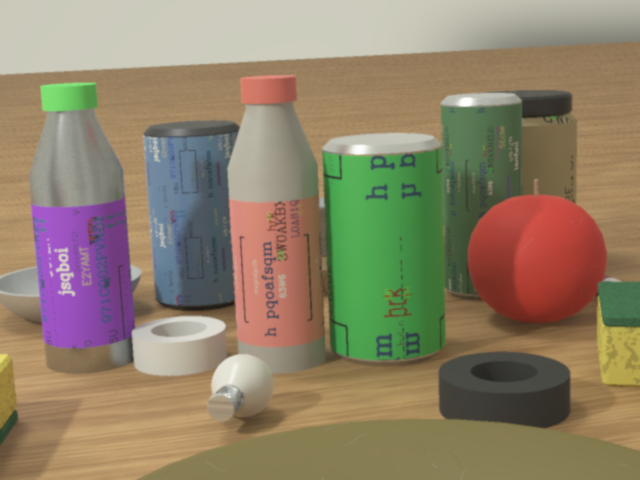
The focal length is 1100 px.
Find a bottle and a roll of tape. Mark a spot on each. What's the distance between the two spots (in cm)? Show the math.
Bottle: pixel (276, 231), depth ≈ 58.4 cm
Roll of tape: pixel (182, 349), depth ≈ 60.0 cm
Offset in the image plane ≈ 8.3 cm
Depth offset = 60.0 - 58.4 = 1.6 cm
Distance = sqrt(offset in the image plane^2 + depth offset^2) = sqrt(8.3^2 + 1.6^2) = 8.5 cm
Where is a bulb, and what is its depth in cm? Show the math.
Position in the image: (240, 388)
Edge pixels: (236, 416), (249, 355)
Apparent size = sqrt((249 - 236)^2 + (416 - 355)^2) = 62 px
Actual size ≈ 3.0 cm
Distance = focal length * actual size / apparent size = 1100 * 3.0 / 62 = 53.2 cm
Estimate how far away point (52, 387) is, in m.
0.592
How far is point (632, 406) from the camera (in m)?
0.528
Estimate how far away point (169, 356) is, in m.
0.601
